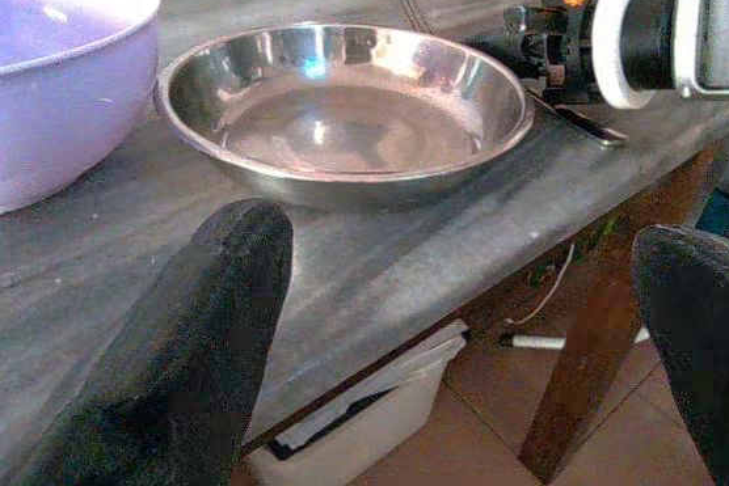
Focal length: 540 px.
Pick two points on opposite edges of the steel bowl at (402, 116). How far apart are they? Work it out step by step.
Actual span ~ 14.7 cm
Opposite edges: (163, 116), (532, 116)
Apparent span = 532 - 163 = 369 px
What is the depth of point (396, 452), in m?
0.870
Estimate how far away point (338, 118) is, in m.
0.262
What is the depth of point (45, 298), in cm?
16.3
